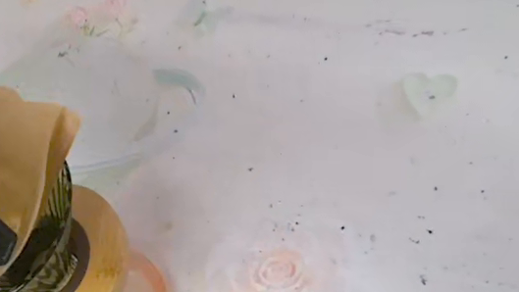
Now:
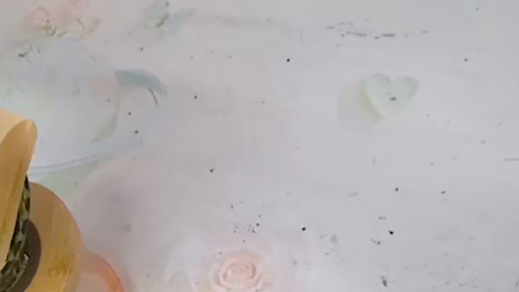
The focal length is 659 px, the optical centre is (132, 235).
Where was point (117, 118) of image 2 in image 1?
[156, 117]
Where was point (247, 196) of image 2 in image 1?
[286, 195]
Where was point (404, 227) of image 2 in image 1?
[443, 227]
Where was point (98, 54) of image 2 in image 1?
[136, 53]
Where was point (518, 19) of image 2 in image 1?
out of view
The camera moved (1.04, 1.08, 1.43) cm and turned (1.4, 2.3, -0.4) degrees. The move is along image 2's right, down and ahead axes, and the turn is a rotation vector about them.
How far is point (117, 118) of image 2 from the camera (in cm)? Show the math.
Same point in image 1: (156, 117)
Lens distortion: small, but non-square pixels can throw off triangulation
Estimated depth ≈ 51.8 cm
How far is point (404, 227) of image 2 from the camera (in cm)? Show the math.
Same point in image 1: (443, 227)
Lens distortion: small
With the camera's turn undone = (443, 227) rotated by (-1.4, -2.3, 0.4) degrees = (411, 245)
Parallax in y = 245 - 227 = 18 px
Pixels from centre = 245 - 235 = 10 px
Depth = (focal length × move down - pixels from centre × move ahead) / parallax = (659 × 1.08 - 10 × 1.43) / 18 = (711.72 - 14.3) / 18 = 697.42 / 18 = 38.7 cm
